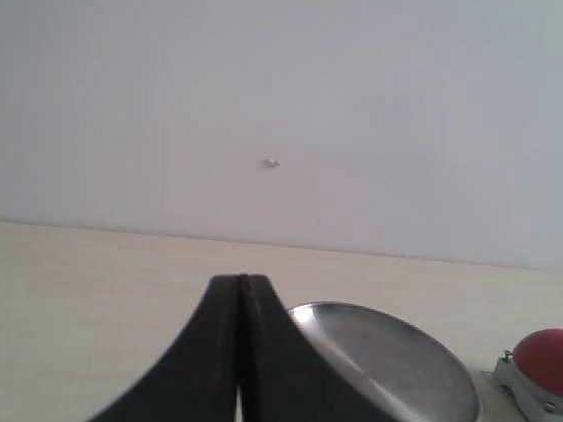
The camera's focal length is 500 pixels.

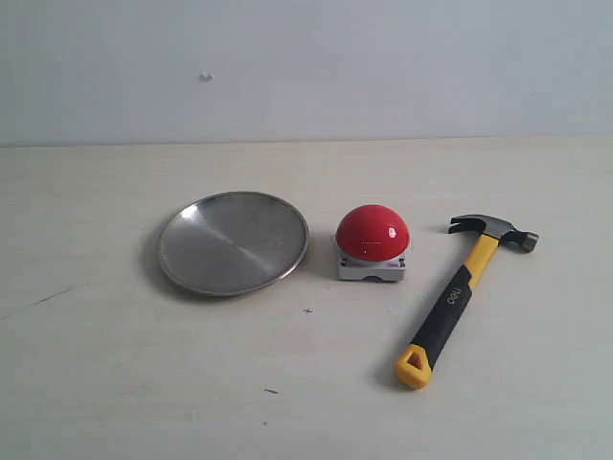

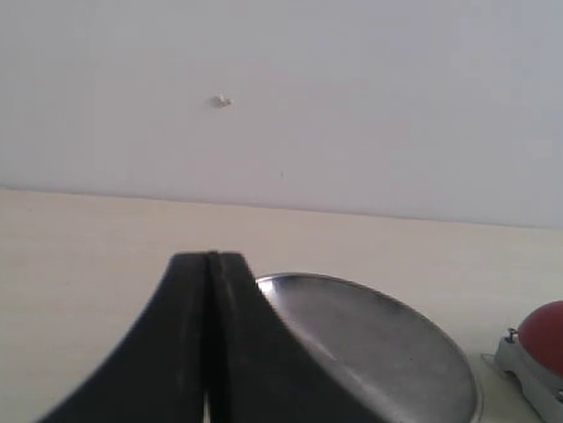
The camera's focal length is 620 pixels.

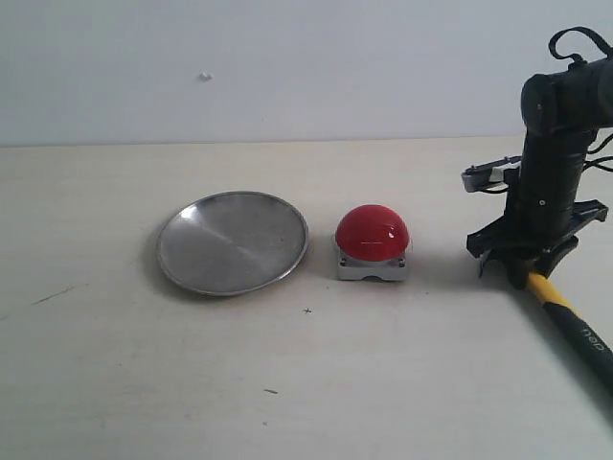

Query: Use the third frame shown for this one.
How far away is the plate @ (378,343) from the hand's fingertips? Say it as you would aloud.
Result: Forty-five centimetres
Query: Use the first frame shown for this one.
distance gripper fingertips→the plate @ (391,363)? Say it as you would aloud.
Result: Forty-four centimetres
